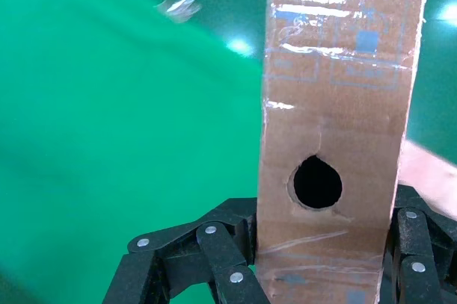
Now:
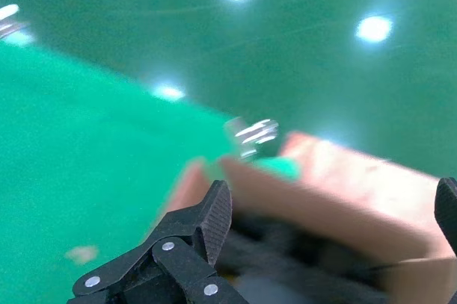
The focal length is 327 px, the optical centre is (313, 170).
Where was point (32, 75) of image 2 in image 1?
[205, 46]
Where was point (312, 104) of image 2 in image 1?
[437, 113]
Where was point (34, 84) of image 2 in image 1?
[205, 55]
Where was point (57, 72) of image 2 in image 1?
[224, 46]
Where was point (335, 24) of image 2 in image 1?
out of view
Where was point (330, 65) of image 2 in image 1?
out of view
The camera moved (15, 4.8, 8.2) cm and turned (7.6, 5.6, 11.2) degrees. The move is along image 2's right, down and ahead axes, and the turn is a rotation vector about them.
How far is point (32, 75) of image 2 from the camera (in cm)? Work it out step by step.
Same point in image 1: (205, 46)
Lens distortion: small
With the camera's turn undone = (205, 46) rotated by (-7.6, -5.6, -11.2) degrees = (155, 115)
Shift in x = 155 - 32 = 123 px
Pixels from centre = 155 - 313 = -158 px
Depth = (focal length * move right - pixels from centre * move ahead) / shift = (327 * 15 - (-158) * 8.2) / 123 = (4905 - (-1295.6)) / 123 = 6200.6 / 123 = 50.4 cm
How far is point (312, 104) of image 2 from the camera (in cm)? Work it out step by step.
Same point in image 1: (437, 113)
Lens distortion: small
With the camera's turn undone = (437, 113) rotated by (-7.6, -5.6, -11.2) degrees = (391, 139)
Shift in x = 391 - 312 = 79 px
Pixels from centre = 391 - 313 = 78 px
Depth = (focal length * move right - pixels from centre * move ahead) / shift = (327 * 15 - 78 * 8.2) / 79 = (4905 - 639.6) / 79 = 4265.4 / 79 = 54.0 cm
